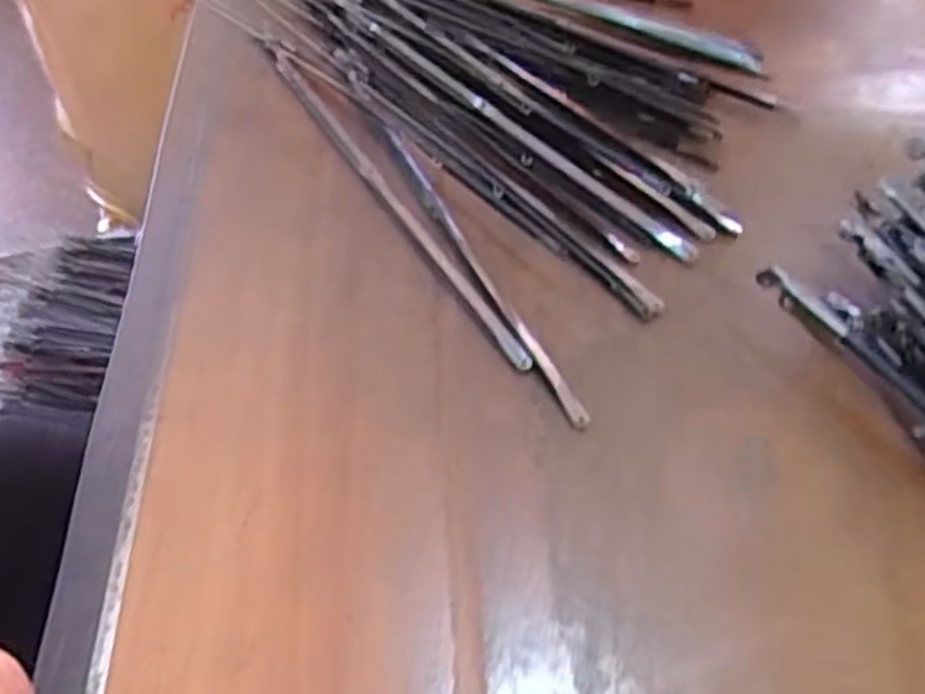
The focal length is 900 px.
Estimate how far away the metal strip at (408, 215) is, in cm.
30.8
